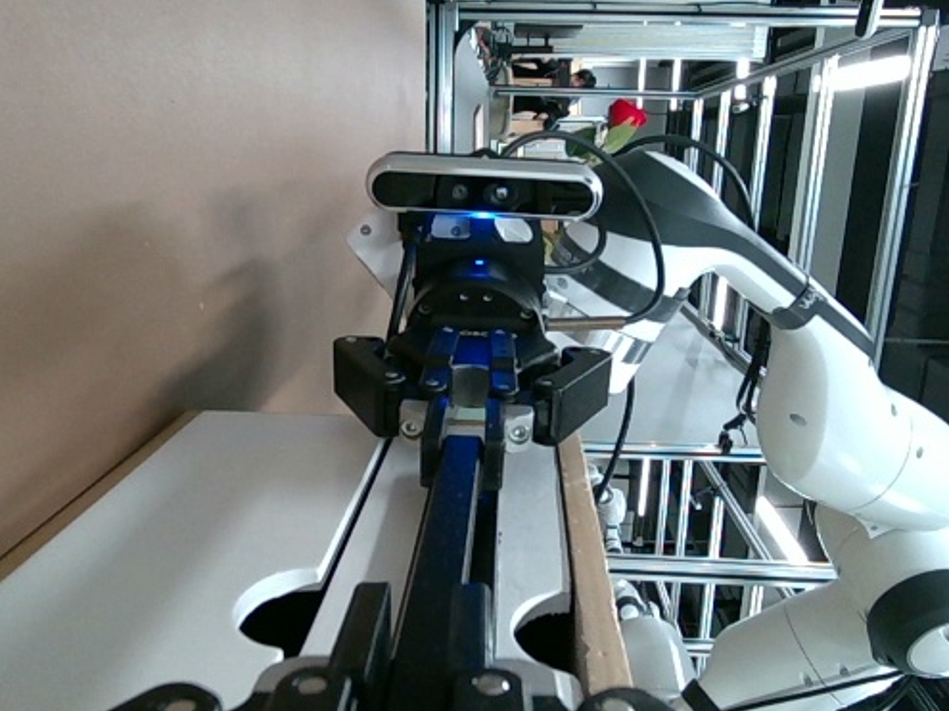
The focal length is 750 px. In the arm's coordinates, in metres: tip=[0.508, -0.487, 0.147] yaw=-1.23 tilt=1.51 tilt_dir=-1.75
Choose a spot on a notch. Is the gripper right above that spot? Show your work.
Notch: at (284, 614)
Spot straight below the gripper: left of the picture
Gap right in the picture ≈ 0.042 m
Gap up in the picture ≈ -0.058 m
Picture right, in the arm's axes = (cos(yaw), sin(yaw)) = (cos(-1.23), sin(-1.23)) = (0.334, -0.942)
Picture up, in the arm's axes = (-sin(yaw), cos(yaw)) = (0.942, 0.334)
Move = gap right × picture right + gap up × picture up = 0.042 × (0.334, -0.942) + (-0.058) × (0.942, 0.334) = (-0.041, -0.059) m
Target = tip + move = (0.508, -0.487) + (-0.041, -0.059) = (0.467, -0.546) m
Length of the move = √((-0.041)² + (-0.059)²) = 0.072 m
Lined up (within 0.02 m)? 0.072 ≥ 0.02, so no
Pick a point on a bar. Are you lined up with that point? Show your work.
Bar: at (457, 493)
Spot straight below the gripper: left of the picture
Gap right in the picture ≈ 0.056 m
Gap up in the picture ≈ -0.016 m
Picture right, in the arm's axes = (cos(yaw), sin(yaw)) = (cos(-1.23), sin(-1.23)) = (0.334, -0.942)
Picture up, in the arm's axes = (-sin(yaw), cos(yaw)) = (0.942, 0.334)
Move = gap right × picture right + gap up × picture up = 0.056 × (0.334, -0.942) + (-0.016) × (0.942, 0.334) = (0.004, -0.058) m
Target = tip + move = (0.508, -0.487) + (0.004, -0.058) = (0.512, -0.545) m
Length of the move = √(0.004² + (-0.058)²) = 0.058 m
Lined up (within 0.02 m)? 0.058 ≥ 0.02, so no
